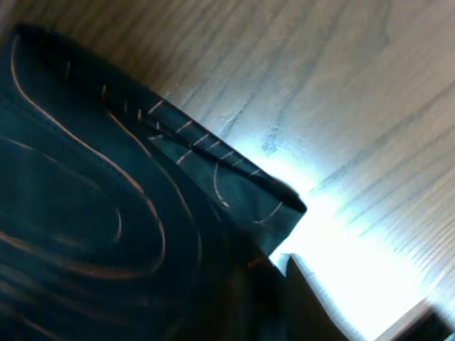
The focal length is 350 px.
1. Is my end effector aligned on the patterned cloth at (106,222) inside 2 inches? Format: JSON
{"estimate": false}
2. Going 5 inches along the direction the fingers point: short of the patterned cloth at (106,222) still? Format: JSON
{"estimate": false}
